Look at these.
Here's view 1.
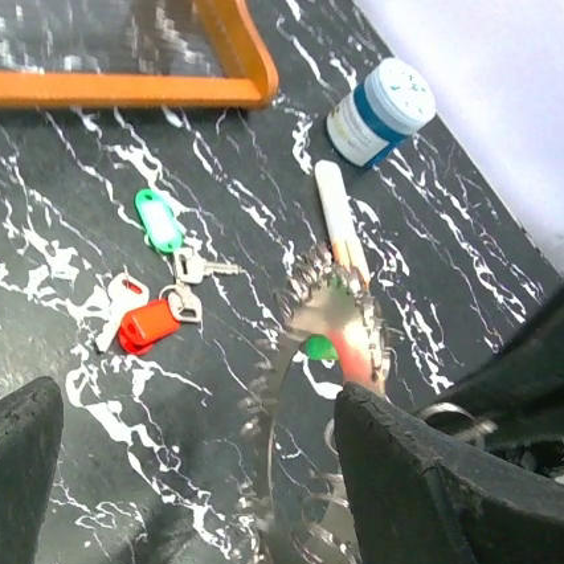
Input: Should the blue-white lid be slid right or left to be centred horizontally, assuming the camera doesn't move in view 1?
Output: left
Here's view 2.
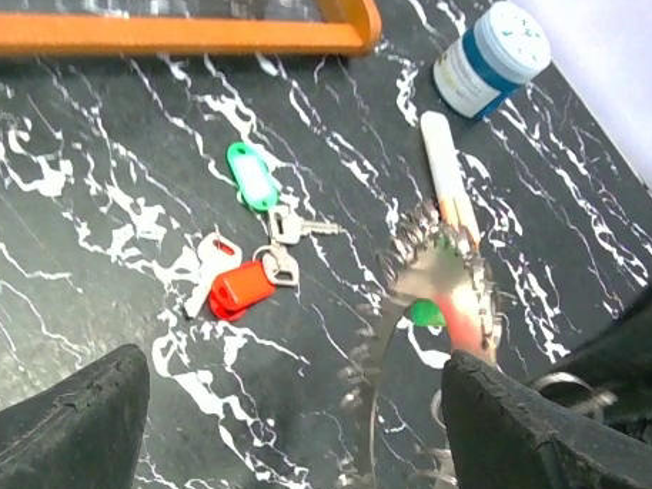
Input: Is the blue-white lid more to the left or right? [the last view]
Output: right
